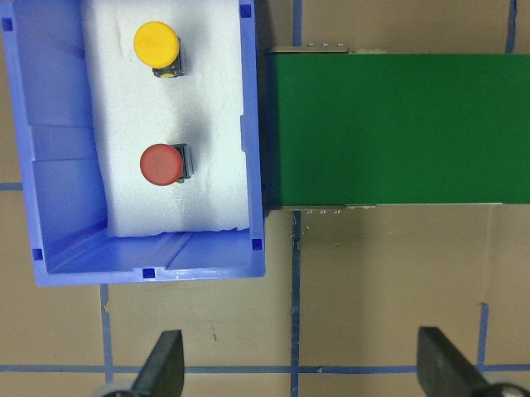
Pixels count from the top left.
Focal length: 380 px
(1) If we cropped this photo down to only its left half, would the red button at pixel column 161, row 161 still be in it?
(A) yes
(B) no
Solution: (A) yes
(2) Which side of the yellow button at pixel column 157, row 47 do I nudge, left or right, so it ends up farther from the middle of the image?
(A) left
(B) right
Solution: (B) right
